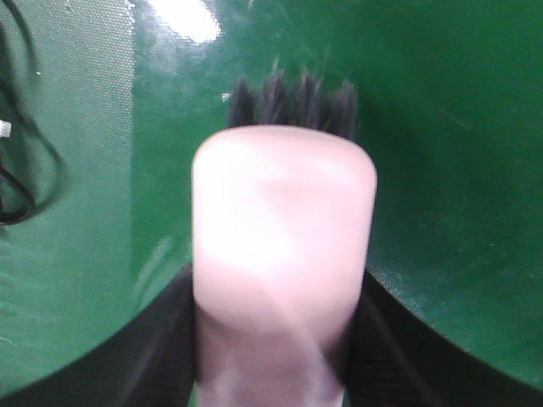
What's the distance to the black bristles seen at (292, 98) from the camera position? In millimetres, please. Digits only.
160

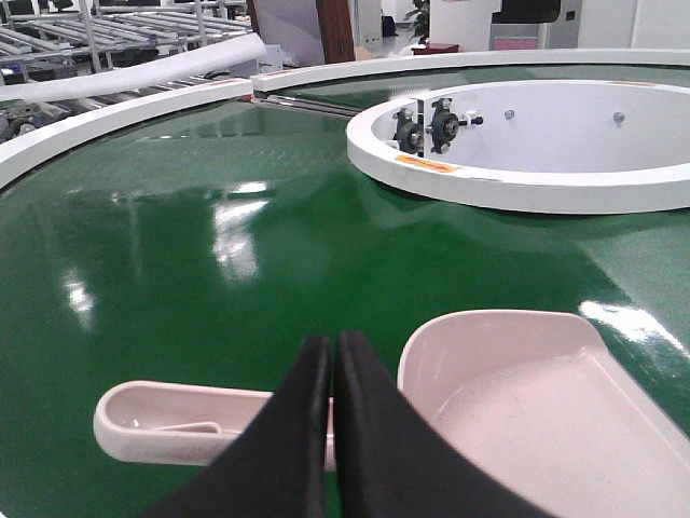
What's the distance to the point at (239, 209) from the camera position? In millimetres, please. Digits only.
648

